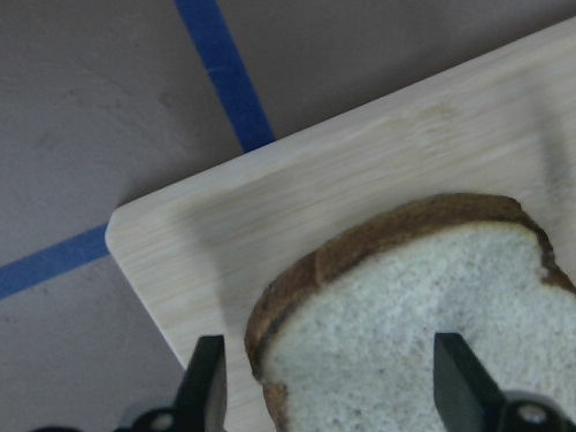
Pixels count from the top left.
1. I need to line up with the bread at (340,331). How far sideways? Report lengths in centimeters. Count right as positive.
0.3
